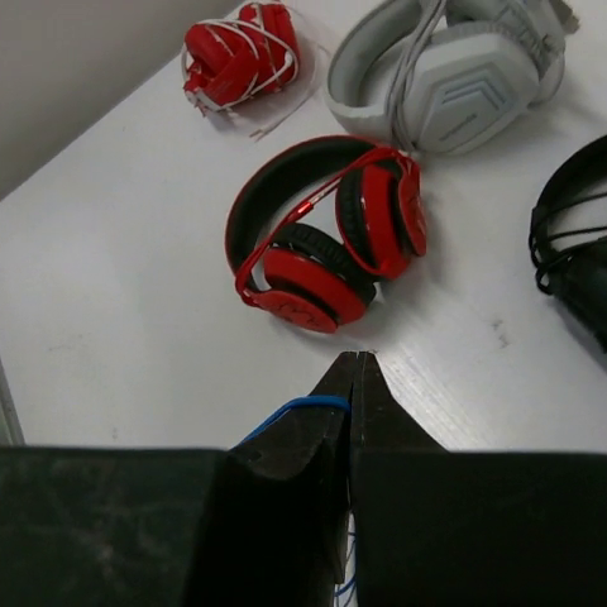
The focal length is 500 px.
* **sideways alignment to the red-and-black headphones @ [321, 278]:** Left: 0.032 meters.
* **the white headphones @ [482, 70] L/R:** Right.
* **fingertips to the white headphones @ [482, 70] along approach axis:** 0.275 meters.
